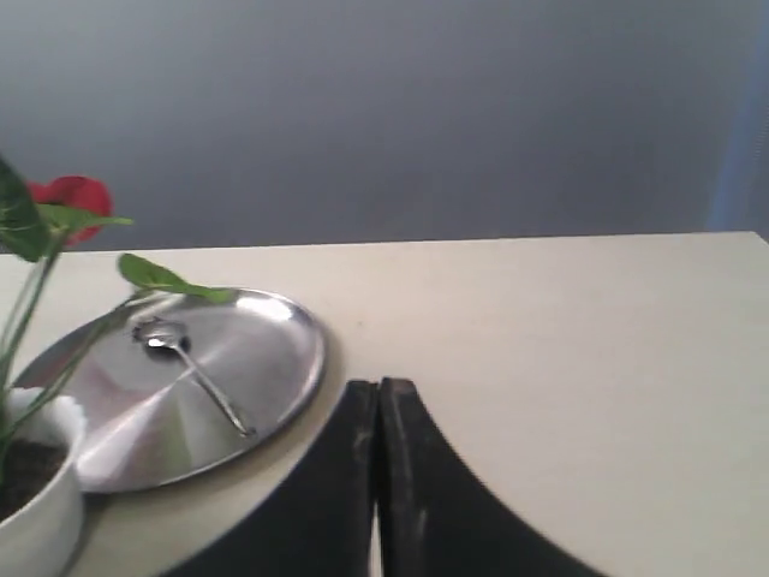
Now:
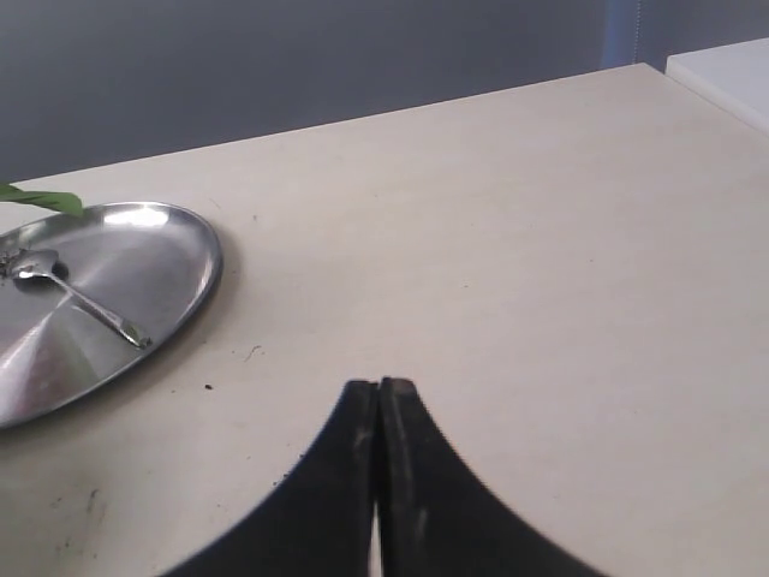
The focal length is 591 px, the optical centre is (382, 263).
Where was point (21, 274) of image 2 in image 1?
[151, 341]
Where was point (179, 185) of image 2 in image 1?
[296, 279]
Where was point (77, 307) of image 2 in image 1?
[196, 383]
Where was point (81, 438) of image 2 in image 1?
[184, 514]
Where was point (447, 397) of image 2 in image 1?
hidden
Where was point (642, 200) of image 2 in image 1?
[744, 380]
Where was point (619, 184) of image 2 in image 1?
[722, 358]
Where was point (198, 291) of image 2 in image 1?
[304, 390]
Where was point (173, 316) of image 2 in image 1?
[278, 410]
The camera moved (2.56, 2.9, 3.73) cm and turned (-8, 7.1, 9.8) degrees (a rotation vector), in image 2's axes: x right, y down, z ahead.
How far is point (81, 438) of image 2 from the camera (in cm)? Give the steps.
In image 1: (184, 514)
Lens distortion: small
Without the rotation = (184, 514) rotated by (8, -7.1, -9.8) degrees = (151, 466)
Parallax in x = 151 − 81 = 70 px
Pixels from centre = 151 − 382 = -231 px
Depth = (focal length × move right − pixels from centre × move ahead) / parallax = (591 × 2.56 − (-231) × 3.73) / 70 = (1512.96 − (-861.63)) / 70 = 2374.59 / 70 = 33.9 cm
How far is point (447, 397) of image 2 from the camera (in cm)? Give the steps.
In image 1: hidden, so can't triangulate
Depth by eye ≈ 33.2 cm
